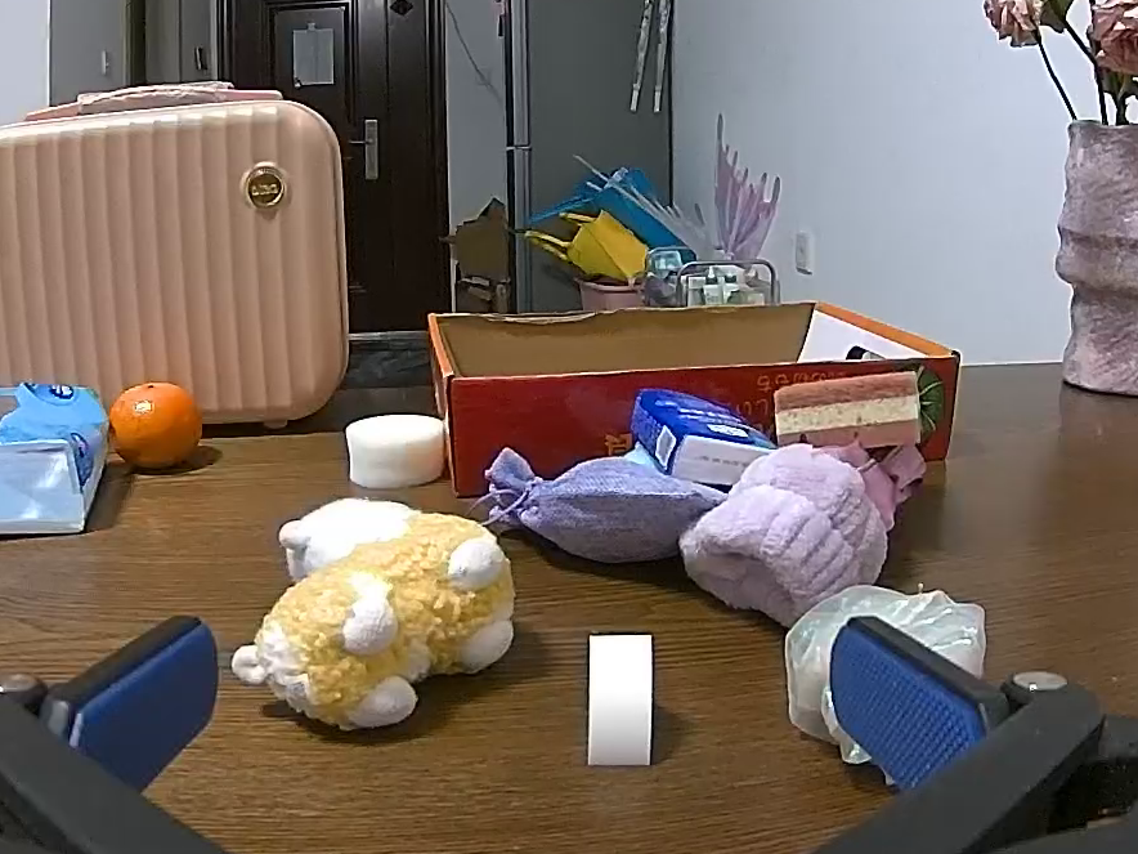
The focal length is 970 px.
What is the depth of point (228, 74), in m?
4.684
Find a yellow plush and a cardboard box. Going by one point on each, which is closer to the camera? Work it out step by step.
Yellow plush: pixel (420, 600), depth ≈ 33.3 cm
Cardboard box: pixel (549, 385), depth ≈ 54.1 cm
Comparison: 33.3 < 54.1
Answer: yellow plush
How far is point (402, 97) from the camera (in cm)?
482.6
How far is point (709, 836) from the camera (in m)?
0.262
